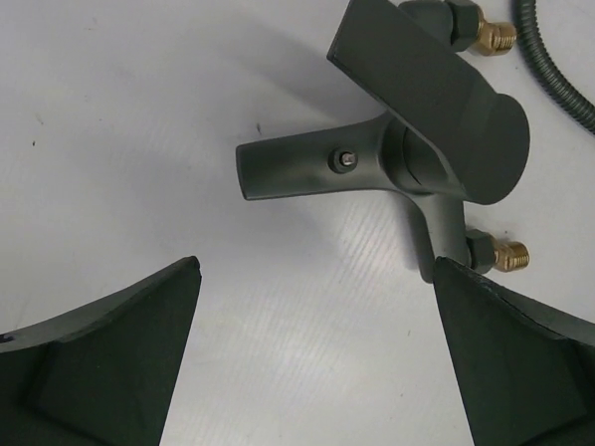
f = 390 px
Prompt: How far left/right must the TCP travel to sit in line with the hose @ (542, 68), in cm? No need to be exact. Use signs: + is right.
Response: 15

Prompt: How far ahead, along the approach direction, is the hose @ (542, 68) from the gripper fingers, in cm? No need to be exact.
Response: 16

